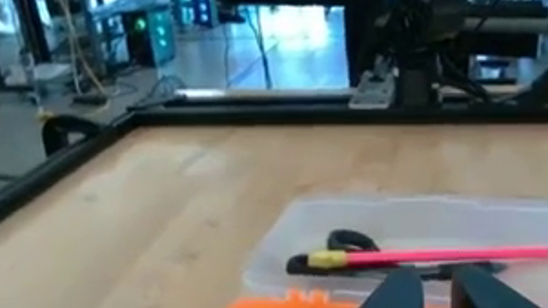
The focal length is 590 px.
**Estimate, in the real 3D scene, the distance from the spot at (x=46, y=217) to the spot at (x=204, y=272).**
about 201 millimetres

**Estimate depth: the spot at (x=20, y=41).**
about 4170 millimetres

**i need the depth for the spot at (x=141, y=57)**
about 4373 millimetres

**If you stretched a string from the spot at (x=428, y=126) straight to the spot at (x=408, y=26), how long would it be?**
about 121 millimetres

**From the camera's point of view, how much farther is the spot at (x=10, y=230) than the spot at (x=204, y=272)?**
about 110 millimetres

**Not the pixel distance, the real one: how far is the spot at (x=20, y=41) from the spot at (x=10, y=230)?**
about 3947 millimetres

